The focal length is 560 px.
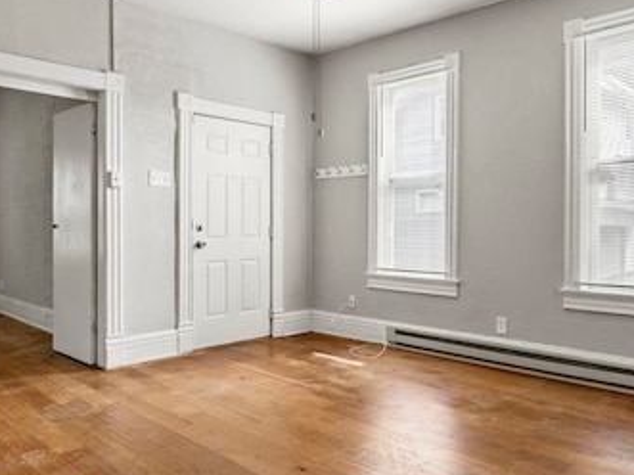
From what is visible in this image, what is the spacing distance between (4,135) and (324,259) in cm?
459

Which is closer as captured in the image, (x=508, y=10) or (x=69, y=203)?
(x=508, y=10)

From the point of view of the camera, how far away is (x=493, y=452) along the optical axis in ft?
8.85

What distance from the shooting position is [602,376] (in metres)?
3.65

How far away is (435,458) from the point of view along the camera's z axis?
8.75 ft

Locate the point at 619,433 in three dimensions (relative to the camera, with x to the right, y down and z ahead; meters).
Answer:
(1.63, 1.05, 2.86)

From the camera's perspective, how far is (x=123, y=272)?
4.67m

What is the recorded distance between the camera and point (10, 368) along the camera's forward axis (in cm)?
467

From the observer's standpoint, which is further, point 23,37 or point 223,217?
point 223,217

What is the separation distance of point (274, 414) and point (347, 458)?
0.79 metres

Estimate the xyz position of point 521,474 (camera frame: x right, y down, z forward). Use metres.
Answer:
(0.93, 1.06, 2.45)

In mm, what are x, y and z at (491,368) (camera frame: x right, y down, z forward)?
(1372, 1024, 4263)

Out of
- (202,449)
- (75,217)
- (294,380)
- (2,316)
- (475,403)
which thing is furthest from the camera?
(2,316)

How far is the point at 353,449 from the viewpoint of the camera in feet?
9.30

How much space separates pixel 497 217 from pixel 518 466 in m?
2.24

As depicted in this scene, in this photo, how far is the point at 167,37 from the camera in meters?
4.88

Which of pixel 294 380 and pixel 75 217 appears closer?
pixel 294 380

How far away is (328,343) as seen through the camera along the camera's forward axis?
533 cm

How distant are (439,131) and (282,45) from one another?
6.22ft

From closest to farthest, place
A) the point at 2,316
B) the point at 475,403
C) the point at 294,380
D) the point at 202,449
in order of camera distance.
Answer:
the point at 202,449 → the point at 475,403 → the point at 294,380 → the point at 2,316

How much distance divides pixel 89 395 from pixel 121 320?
2.73ft

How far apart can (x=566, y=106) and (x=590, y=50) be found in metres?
0.41

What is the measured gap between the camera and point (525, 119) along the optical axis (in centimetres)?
412
